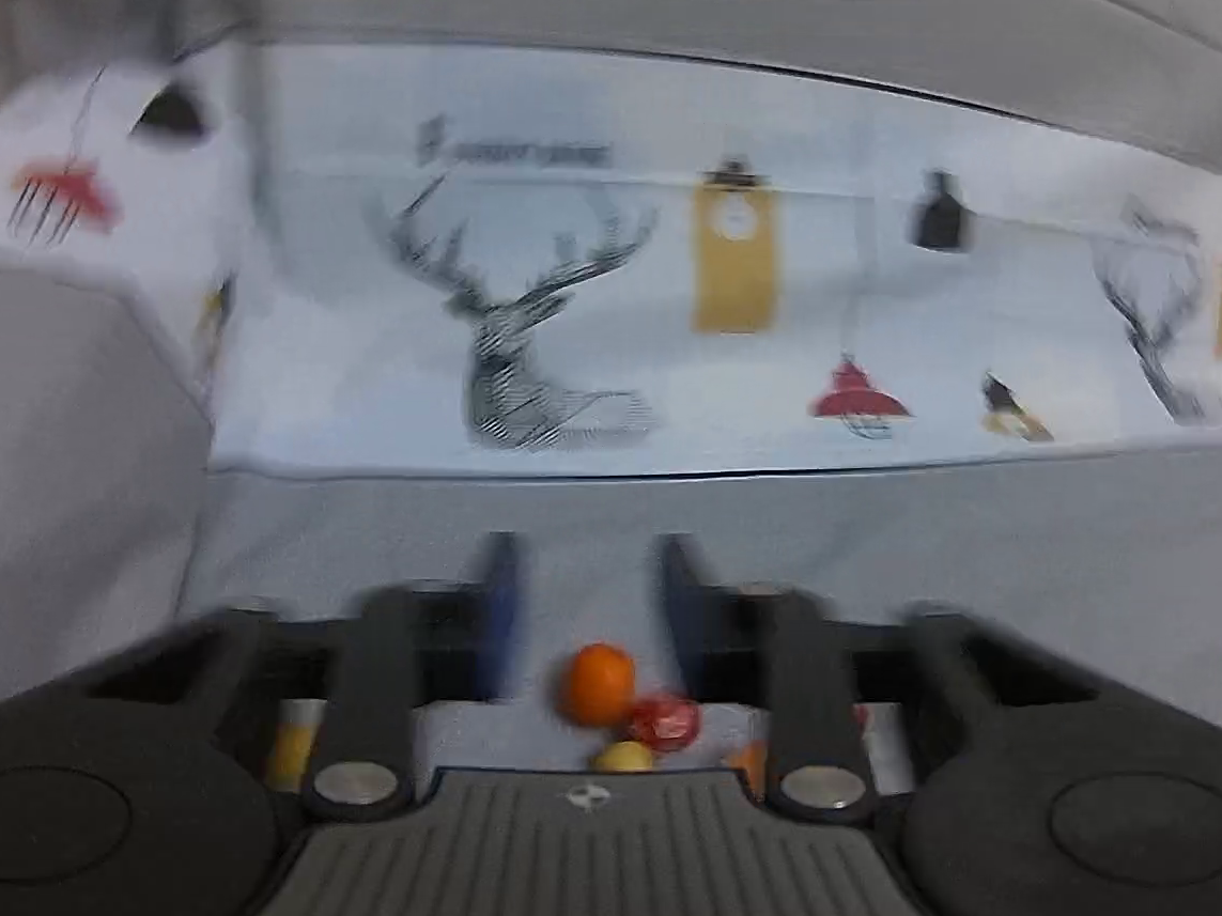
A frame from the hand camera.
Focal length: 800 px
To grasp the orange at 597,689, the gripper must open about 3.1 cm.
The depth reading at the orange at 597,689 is 32.3 cm.
